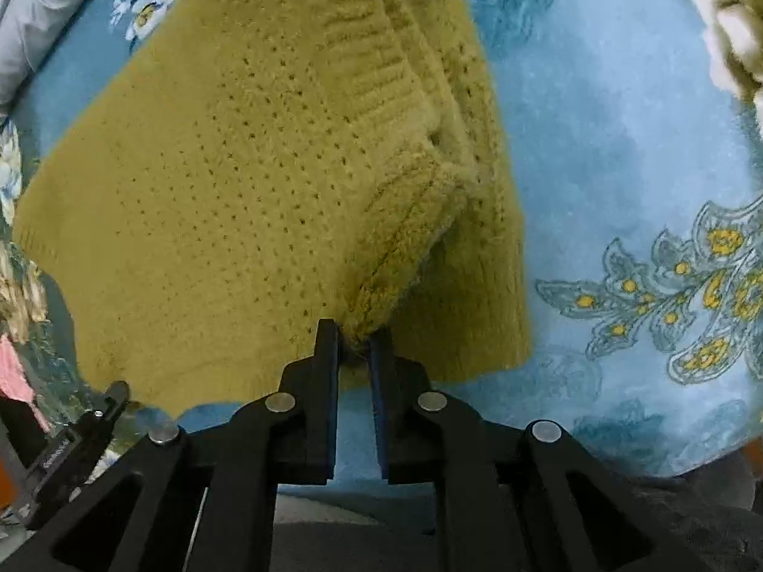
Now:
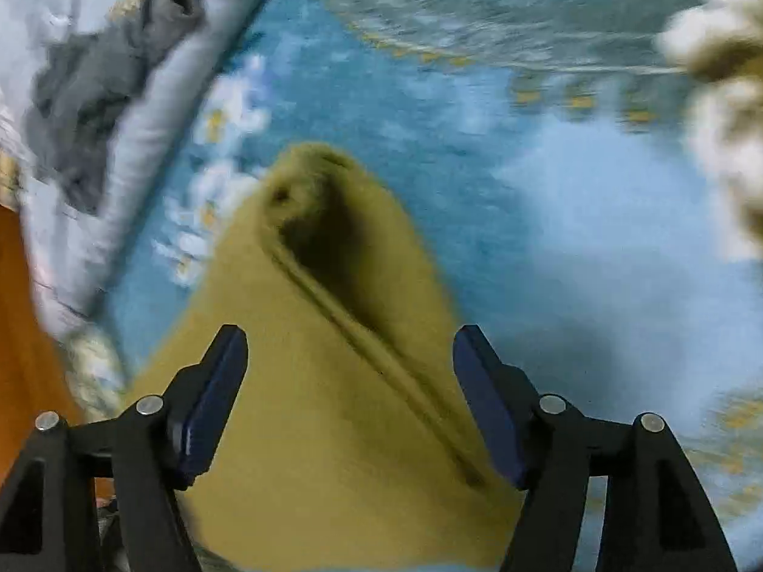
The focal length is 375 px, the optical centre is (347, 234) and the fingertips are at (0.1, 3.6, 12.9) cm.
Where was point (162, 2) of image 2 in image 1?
out of view
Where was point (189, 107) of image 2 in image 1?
out of view
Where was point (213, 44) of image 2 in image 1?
out of view
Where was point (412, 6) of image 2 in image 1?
out of view
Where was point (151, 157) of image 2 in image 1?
out of view
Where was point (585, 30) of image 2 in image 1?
out of view
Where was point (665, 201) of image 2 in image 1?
[669, 16]
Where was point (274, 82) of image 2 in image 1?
out of view
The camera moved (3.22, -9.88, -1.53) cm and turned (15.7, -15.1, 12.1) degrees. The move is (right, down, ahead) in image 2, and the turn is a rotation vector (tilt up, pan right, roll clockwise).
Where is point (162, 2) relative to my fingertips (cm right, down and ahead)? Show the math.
Same point in image 1: out of view, so can't triangulate
Depth ≈ 21.3 cm
Right of the camera ≈ -13.7 cm
Down from the camera ≈ -17.2 cm
From the fingertips = (right, down, depth) - fingertips = (-13.7, -17.2, 21.3) - (0.1, 3.6, 12.9) = (-13.8, -20.8, 8.4) cm
Between the fingers? no
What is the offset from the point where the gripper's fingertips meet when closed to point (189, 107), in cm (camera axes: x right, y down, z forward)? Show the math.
Same point in image 1: out of view, so can't triangulate
Depth ≈ 28.0 cm
Right of the camera ≈ -13.2 cm
Down from the camera ≈ -10.6 cm
From the fingertips = (right, down, depth) - fingertips = (-13.2, -10.6, 28.0) - (0.1, 3.6, 12.9) = (-13.3, -14.2, 15.1) cm
Between the fingers? no
